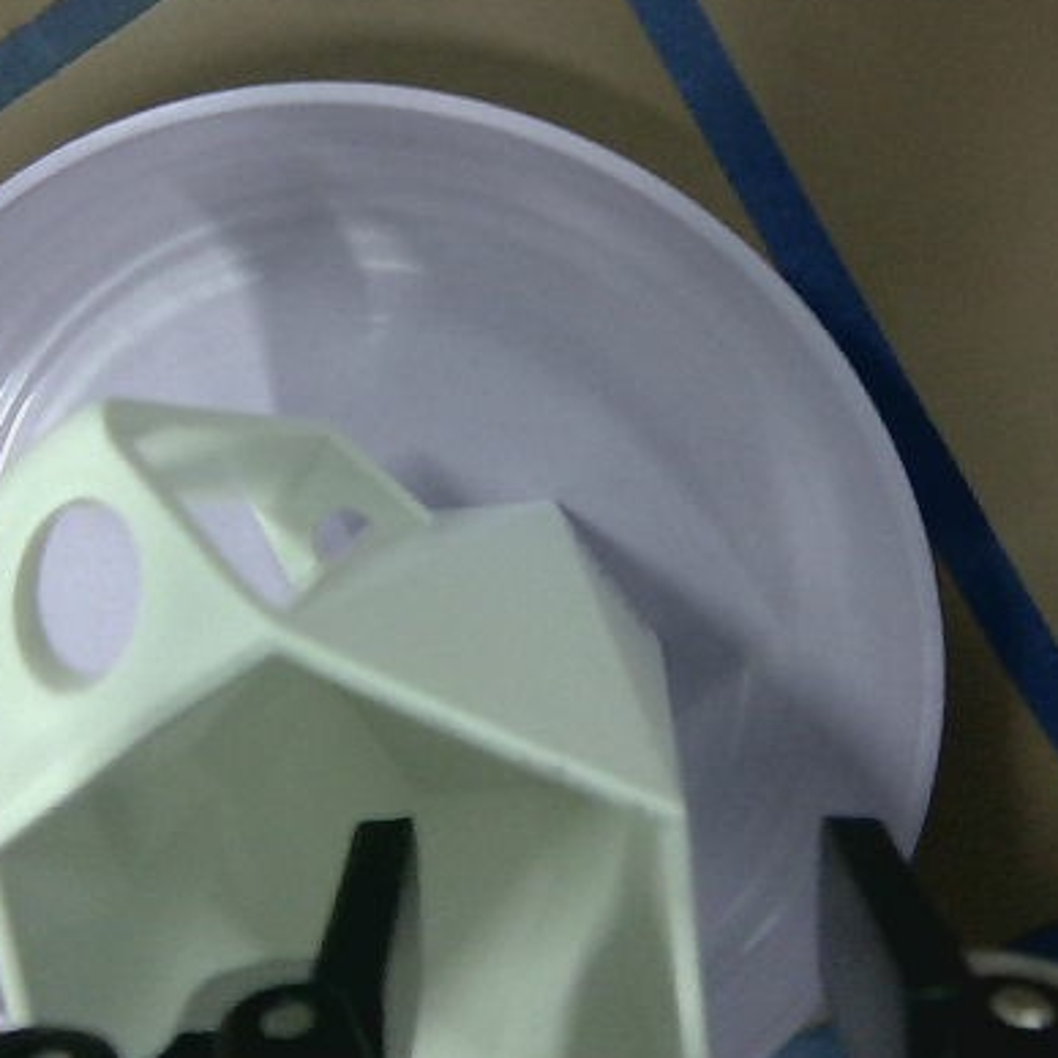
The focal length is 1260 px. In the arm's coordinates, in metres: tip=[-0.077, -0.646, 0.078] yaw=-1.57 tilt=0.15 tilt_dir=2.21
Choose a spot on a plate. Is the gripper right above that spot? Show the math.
Plate: at (432, 274)
Spot straight below the gripper: (631, 874)
Gap right in the image ~ -0.038 m
Gap up in the image ~ 0.071 m
Image right, in the arm's axes = (cos(yaw), sin(yaw)) = (cos(-1.57), sin(-1.57)) = (0.001, -1.000)
Image up, in the arm's axes = (-sin(yaw), cos(yaw)) = (1.000, 0.001)
Move = gap right * image right + gap up * image up = -0.038 * (0.001, -1.000) + 0.071 * (1.000, 0.001) = (0.071, 0.038) m
New position = tip + move = (-0.077, -0.646) + (0.071, 0.038) = (-0.006, -0.608) m
Length of the move = sqrt(0.071**2 + 0.038**2) = 0.081 m
Lined up (within 0.02 m)? 0.081 >= 0.02, so no
